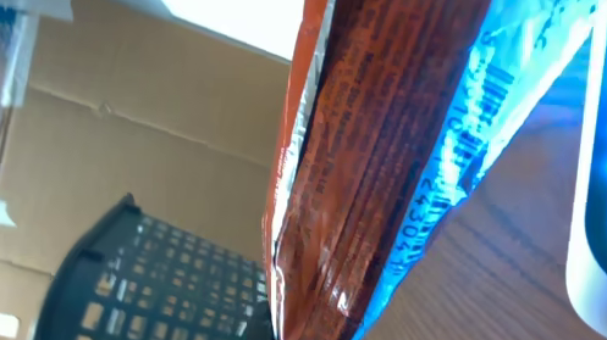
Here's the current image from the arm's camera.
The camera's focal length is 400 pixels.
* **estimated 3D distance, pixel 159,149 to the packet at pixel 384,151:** 90.8 cm
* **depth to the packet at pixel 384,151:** 5.7 cm
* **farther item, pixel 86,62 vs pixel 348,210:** Pixel 86,62
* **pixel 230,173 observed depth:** 92.4 cm
